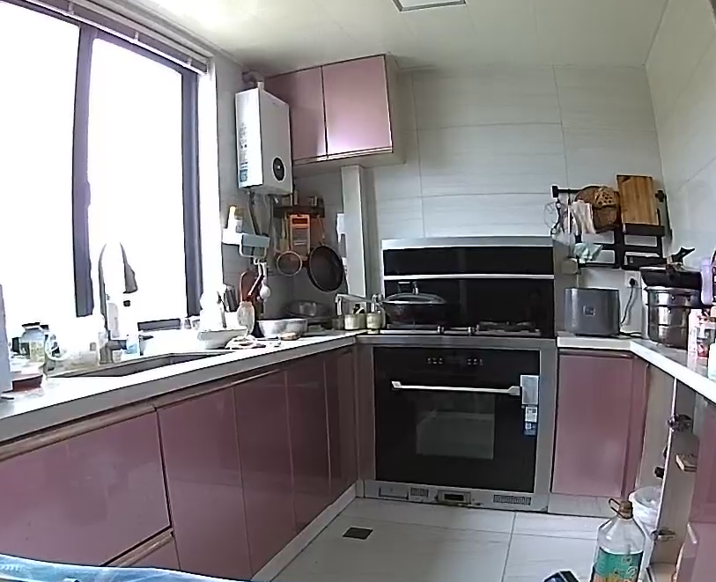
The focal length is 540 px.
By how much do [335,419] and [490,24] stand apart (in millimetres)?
2039

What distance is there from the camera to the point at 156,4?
202.9cm

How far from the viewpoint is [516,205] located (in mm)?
2824

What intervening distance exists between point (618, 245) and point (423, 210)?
1.07m

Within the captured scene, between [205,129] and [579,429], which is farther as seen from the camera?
[205,129]

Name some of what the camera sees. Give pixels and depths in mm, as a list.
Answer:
- oven (456, 415): 2351 mm
- bottle (615, 560): 1419 mm

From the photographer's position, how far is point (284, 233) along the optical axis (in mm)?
2960

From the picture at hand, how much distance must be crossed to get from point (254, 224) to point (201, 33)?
103.9 centimetres

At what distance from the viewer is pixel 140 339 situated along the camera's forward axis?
1.81 m

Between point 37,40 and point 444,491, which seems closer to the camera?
point 37,40

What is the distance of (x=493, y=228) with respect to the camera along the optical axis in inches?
112.53

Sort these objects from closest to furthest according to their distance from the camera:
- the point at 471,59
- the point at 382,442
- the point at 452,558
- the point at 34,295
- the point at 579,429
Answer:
the point at 34,295
the point at 452,558
the point at 579,429
the point at 382,442
the point at 471,59

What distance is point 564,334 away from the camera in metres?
2.34

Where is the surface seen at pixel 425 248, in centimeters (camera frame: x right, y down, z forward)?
(35.7, -23.1, 286.0)

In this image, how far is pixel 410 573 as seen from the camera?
1.73 m

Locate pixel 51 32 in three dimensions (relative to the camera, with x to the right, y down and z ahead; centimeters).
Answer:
(-110.4, -108.6, 167.8)

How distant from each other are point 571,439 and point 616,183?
55.24 inches

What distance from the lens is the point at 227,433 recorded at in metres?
1.46
